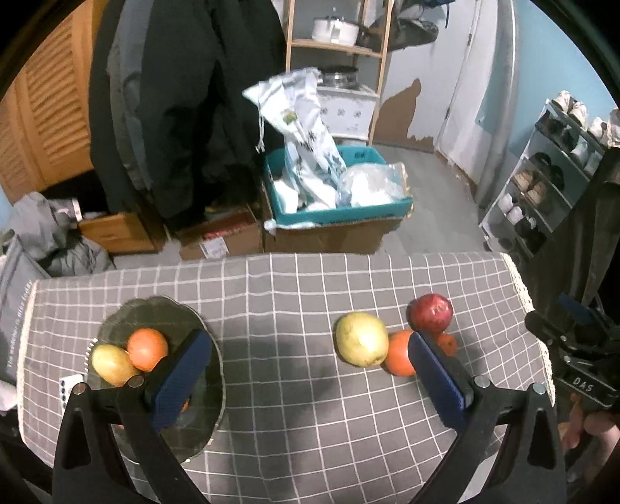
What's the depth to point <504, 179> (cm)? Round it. 102 centimetres
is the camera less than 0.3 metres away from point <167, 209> No
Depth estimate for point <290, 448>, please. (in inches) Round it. 9 inches
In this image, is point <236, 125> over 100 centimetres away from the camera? No
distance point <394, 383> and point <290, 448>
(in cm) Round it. 17 centimetres
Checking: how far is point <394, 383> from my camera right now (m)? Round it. 0.30 metres
